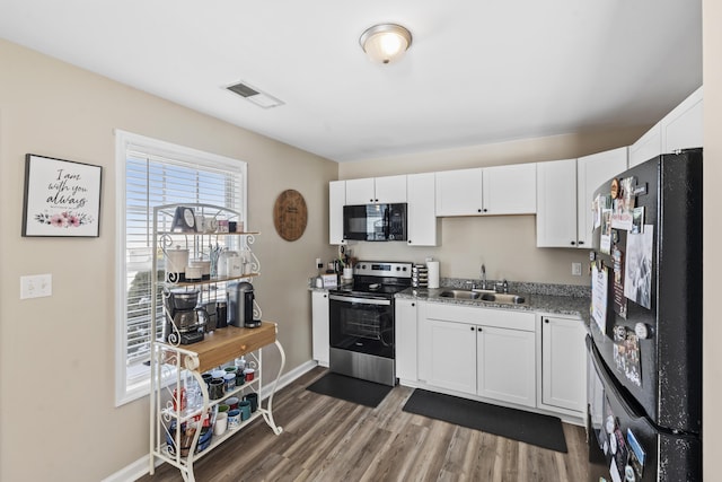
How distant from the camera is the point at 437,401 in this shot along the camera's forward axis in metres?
2.88

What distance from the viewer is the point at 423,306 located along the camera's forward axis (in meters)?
3.04

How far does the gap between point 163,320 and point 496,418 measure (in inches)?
103

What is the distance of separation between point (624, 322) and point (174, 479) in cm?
250

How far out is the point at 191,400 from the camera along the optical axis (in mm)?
2156

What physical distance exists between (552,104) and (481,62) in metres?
0.89

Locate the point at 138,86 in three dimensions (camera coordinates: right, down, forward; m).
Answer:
(-1.37, -0.95, 1.99)

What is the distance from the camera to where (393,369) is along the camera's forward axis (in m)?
3.14

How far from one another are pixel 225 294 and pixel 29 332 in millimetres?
1153

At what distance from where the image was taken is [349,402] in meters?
2.89

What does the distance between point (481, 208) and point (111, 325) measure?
2.97 metres

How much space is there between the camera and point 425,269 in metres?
3.51

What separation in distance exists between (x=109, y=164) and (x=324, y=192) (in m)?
2.23

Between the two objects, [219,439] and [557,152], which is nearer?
[219,439]

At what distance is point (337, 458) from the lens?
218 centimetres

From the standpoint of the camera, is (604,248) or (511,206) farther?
(511,206)

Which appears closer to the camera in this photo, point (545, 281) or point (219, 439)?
point (219, 439)

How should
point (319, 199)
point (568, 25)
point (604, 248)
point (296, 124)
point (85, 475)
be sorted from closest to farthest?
point (604, 248) → point (568, 25) → point (85, 475) → point (296, 124) → point (319, 199)

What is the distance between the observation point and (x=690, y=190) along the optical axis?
785 mm

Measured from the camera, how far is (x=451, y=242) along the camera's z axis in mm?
3473

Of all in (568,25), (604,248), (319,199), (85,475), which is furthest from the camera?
(319,199)

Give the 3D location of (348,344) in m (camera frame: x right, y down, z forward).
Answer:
(-0.14, 1.08, 3.39)

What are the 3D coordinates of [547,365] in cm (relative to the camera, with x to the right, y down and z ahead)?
(147, 98, 256)
